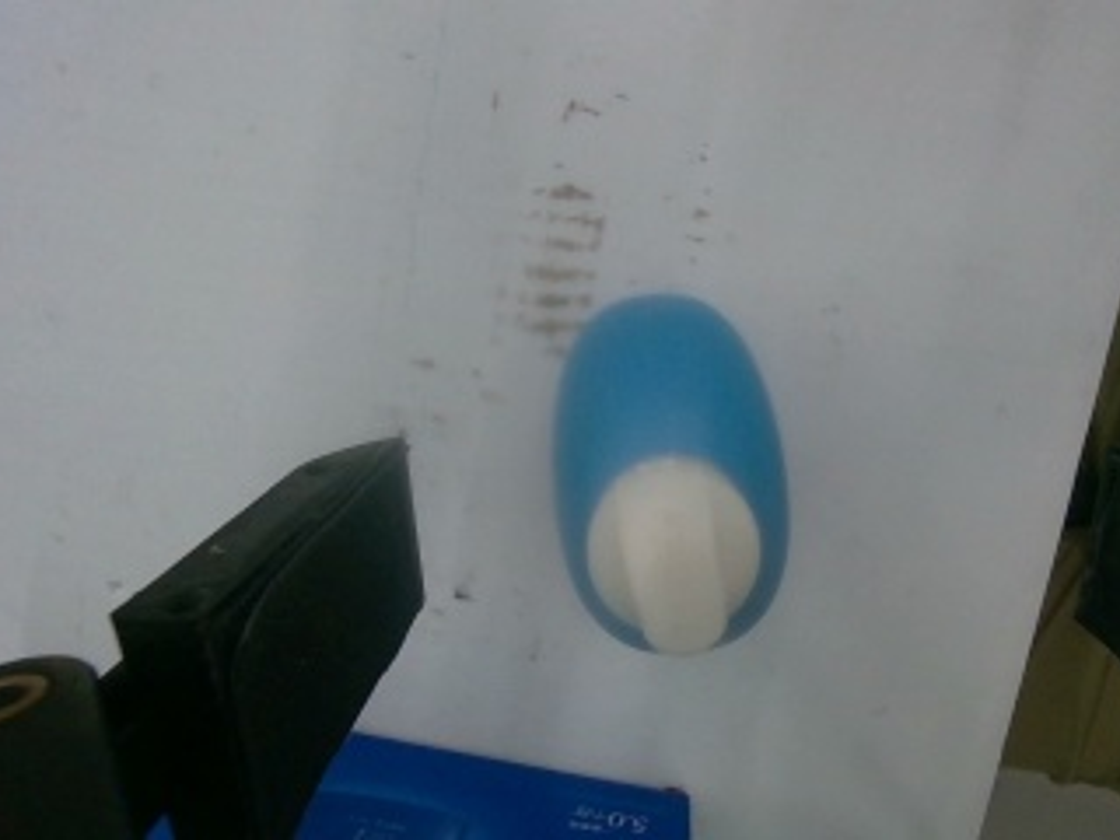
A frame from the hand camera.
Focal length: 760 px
Would the white cap @ (673, 533) go between two walls 0.55 inches apart? Answer: No.
How far off is the blue bottle @ (670, 467) from whoever took this picture? Answer: About 5.8 inches.
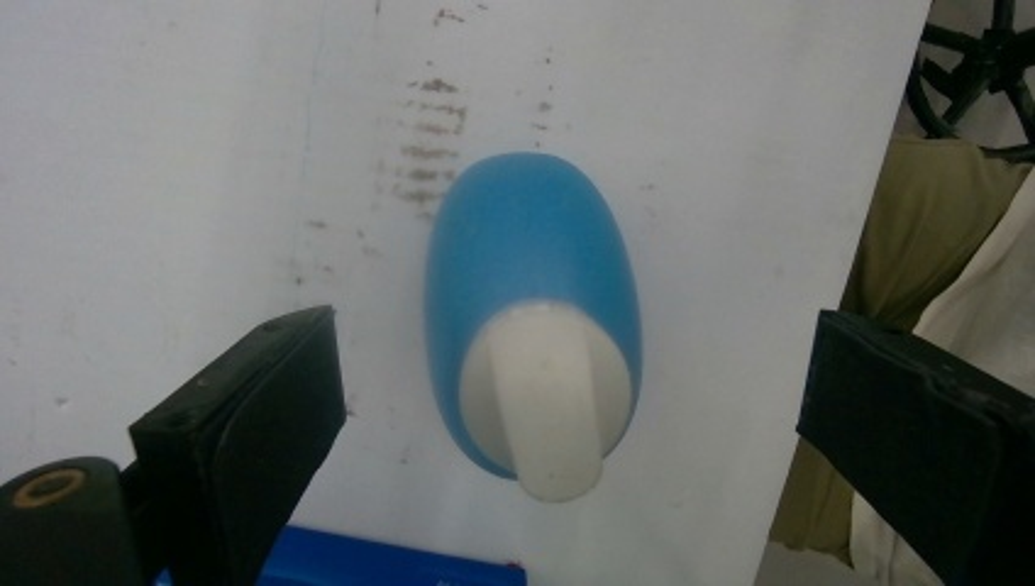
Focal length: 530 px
How far off is the bottle @ (530, 289) from whoever took this picture? Answer: About 4.4 inches.
